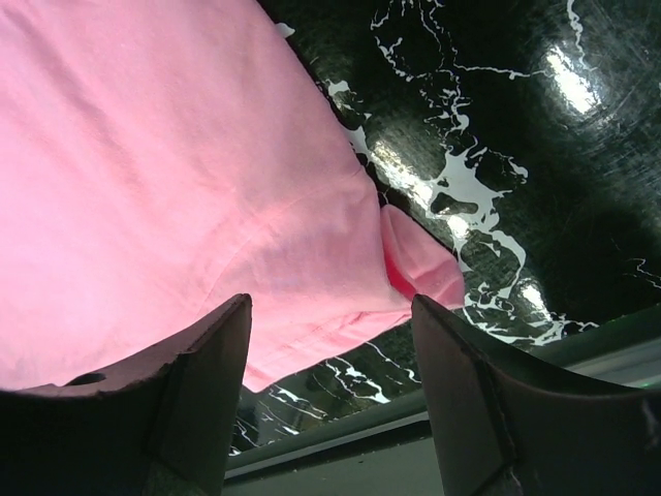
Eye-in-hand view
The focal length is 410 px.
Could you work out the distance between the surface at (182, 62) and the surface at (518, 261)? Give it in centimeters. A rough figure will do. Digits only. 15
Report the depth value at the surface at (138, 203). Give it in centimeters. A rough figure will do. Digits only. 20
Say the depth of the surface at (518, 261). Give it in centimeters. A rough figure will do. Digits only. 17
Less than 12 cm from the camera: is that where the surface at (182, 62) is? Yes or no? No.
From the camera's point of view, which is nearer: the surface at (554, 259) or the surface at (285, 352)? surface at (554, 259)
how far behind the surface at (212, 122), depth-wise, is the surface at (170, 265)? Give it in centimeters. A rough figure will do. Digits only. 6
